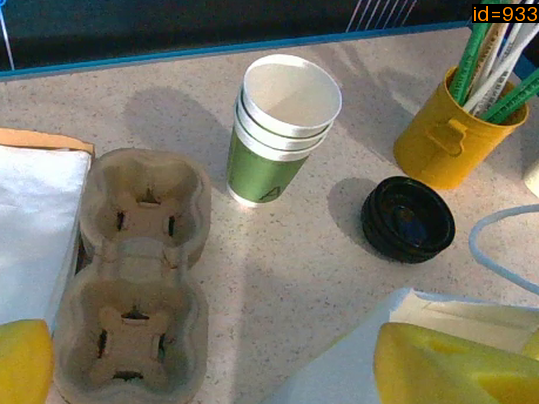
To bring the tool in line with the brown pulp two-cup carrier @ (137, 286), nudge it left.
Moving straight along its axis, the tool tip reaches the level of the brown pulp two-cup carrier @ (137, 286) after 0.200 metres.
